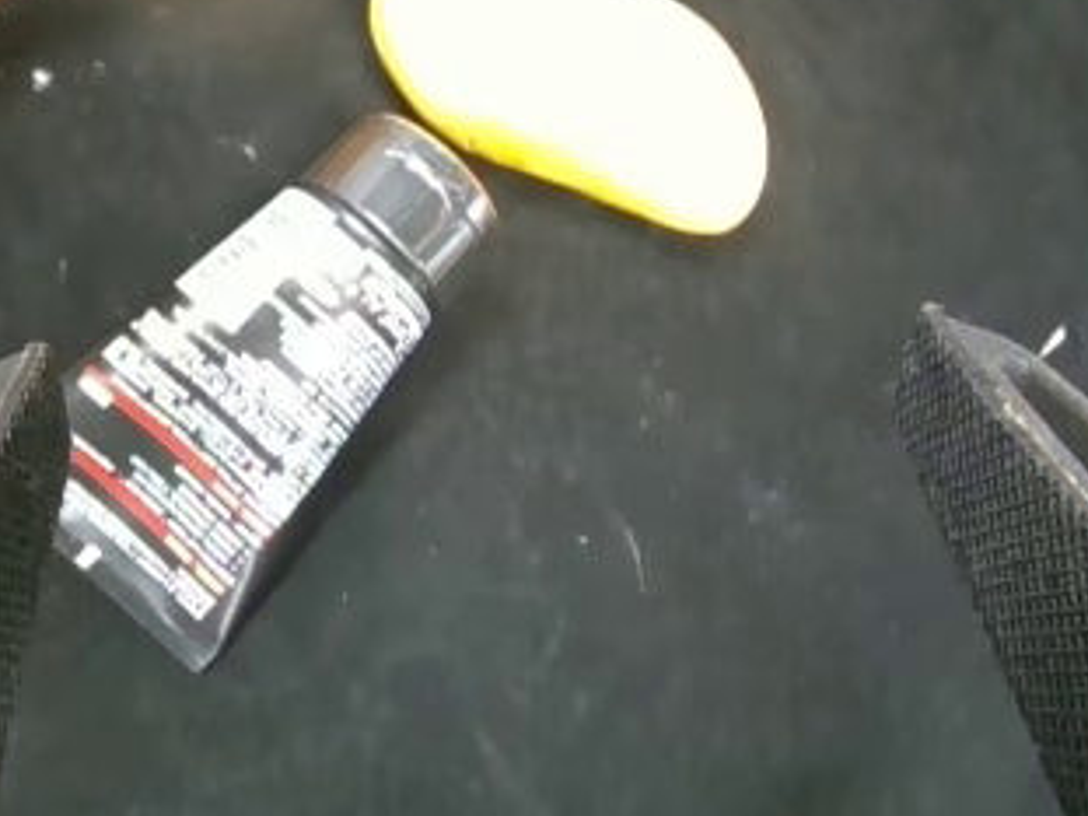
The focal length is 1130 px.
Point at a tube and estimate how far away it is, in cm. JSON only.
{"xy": [257, 415], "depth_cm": 26.0}
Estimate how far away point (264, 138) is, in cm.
30.9
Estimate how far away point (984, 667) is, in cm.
31.8
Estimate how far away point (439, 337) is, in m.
0.304
